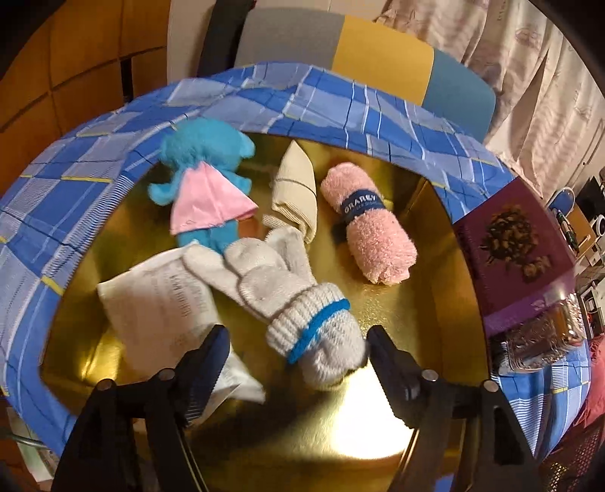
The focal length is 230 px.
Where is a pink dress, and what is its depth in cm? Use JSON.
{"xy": [206, 189], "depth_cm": 16.7}
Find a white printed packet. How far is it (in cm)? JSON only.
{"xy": [159, 303], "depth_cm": 11.9}
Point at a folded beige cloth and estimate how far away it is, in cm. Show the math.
Position in the image: (297, 193)
Edge pixels: (271, 184), (316, 197)
Span in pixels = sqrt((316 - 271)^2 + (197 - 184)^2) = 47 px
Real span ≈ 4.1 cm
Depth = focal length * real span / span in pixels = 230 * 4.1 / 47 = 20.1 cm
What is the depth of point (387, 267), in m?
0.17
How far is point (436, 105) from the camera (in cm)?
65.0
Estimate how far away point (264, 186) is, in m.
0.23
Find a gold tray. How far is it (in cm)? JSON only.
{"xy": [435, 303], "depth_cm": 18.3}
